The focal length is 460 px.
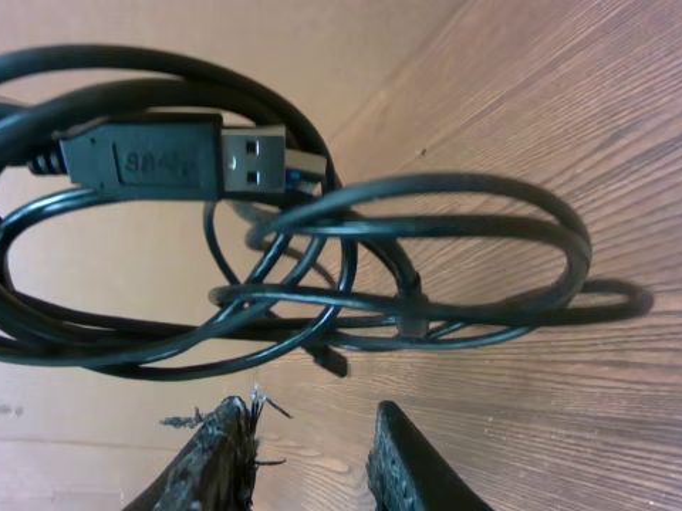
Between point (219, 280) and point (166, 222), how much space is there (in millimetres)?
174

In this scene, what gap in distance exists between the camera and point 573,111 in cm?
37.2

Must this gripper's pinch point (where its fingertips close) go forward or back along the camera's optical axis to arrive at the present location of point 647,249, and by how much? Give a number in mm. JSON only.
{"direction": "forward", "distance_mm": 204}

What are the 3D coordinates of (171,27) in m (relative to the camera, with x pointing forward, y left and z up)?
(0.628, 0.237, 0.318)

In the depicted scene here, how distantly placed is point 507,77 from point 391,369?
1.087 feet

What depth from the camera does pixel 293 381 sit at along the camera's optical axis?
0.81m

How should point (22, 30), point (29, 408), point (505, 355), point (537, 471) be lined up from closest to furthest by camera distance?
point (537, 471) → point (505, 355) → point (22, 30) → point (29, 408)

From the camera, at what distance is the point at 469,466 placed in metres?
0.40

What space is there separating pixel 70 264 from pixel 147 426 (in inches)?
14.38

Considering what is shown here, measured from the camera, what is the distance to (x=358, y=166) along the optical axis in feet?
2.38

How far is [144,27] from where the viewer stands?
63.3 centimetres

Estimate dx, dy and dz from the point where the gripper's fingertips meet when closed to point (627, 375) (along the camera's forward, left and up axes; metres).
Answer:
(0.200, -0.183, -0.041)

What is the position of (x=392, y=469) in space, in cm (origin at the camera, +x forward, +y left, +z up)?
(7.7, -0.9, -3.5)

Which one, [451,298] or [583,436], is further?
[451,298]

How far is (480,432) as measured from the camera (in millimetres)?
395

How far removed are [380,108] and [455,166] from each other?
0.785 feet

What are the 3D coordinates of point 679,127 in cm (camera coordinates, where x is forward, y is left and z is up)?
(29.6, -21.2, 8.0)

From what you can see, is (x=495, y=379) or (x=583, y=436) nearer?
(x=583, y=436)

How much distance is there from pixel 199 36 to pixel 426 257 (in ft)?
1.46

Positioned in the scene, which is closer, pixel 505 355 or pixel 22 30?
pixel 505 355

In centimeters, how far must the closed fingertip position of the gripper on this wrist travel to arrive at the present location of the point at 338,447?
56.5

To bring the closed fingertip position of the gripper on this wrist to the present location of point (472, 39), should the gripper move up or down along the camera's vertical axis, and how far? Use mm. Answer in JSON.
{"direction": "up", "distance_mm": 275}

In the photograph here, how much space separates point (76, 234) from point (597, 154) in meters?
0.94

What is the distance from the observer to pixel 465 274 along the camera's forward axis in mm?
452

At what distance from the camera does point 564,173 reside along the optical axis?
0.37m

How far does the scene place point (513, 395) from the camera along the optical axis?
0.37 meters

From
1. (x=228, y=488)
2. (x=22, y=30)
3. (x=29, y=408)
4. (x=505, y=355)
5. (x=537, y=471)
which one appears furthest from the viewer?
(x=29, y=408)
